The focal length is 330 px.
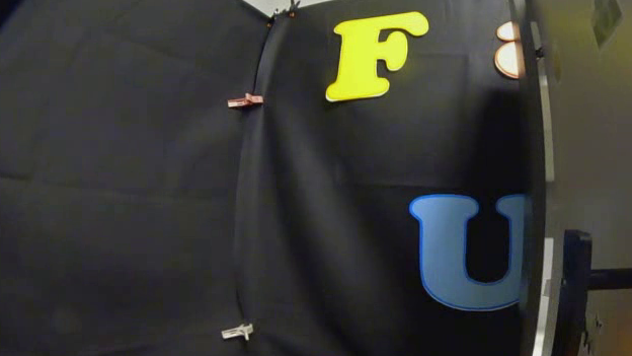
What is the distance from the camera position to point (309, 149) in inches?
34.21

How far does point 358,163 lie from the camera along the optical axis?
2.647 ft

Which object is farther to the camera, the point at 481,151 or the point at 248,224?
the point at 248,224

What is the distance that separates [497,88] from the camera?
26.63 inches

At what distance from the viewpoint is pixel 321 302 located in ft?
2.604

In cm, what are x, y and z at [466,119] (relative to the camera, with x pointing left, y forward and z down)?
(-34.6, 70.0, -16.8)

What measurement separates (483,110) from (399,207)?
0.339 meters

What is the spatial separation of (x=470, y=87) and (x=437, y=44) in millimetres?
179

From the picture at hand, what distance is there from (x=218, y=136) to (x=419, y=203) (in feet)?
1.853

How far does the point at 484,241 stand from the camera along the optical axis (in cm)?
64.7

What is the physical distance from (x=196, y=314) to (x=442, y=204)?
26.47 inches

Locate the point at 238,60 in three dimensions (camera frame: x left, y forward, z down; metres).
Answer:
(0.260, 0.921, -0.402)

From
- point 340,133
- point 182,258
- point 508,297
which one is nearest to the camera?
point 508,297

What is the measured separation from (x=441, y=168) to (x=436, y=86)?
242mm

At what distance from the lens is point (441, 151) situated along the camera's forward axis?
2.356 ft

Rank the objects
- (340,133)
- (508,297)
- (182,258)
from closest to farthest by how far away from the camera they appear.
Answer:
(508,297) → (182,258) → (340,133)

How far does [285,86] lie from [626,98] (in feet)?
3.005

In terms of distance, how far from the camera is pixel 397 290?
722 mm

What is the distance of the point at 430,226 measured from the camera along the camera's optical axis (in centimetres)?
70.7

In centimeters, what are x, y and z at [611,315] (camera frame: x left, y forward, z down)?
(-14.7, 10.0, 8.0)

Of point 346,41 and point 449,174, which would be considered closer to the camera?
point 449,174

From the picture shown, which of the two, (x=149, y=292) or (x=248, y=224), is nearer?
(x=149, y=292)

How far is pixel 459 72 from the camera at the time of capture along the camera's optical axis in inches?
28.55
